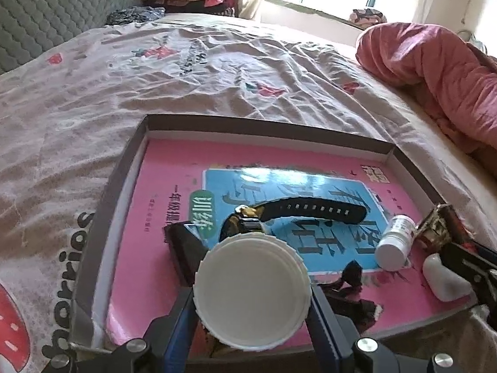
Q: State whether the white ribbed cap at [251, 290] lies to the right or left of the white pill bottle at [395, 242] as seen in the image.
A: left
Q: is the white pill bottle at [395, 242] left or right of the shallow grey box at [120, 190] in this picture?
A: right
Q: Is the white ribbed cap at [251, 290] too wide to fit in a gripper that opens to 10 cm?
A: no
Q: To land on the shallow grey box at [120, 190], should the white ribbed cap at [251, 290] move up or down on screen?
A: up
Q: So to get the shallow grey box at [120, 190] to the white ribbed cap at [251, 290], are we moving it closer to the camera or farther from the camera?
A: closer
